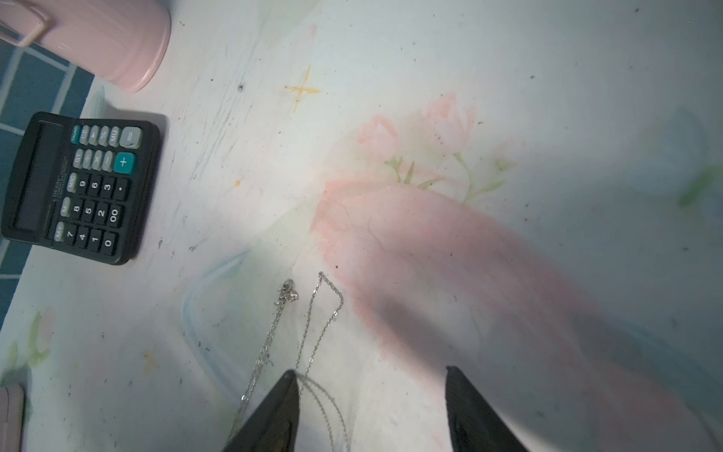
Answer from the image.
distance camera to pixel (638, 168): 4 inches
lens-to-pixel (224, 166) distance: 7 inches
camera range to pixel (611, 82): 4 inches
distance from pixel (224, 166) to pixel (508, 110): 7 inches
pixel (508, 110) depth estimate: 5 inches
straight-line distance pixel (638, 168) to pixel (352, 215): 5 inches
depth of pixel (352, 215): 6 inches
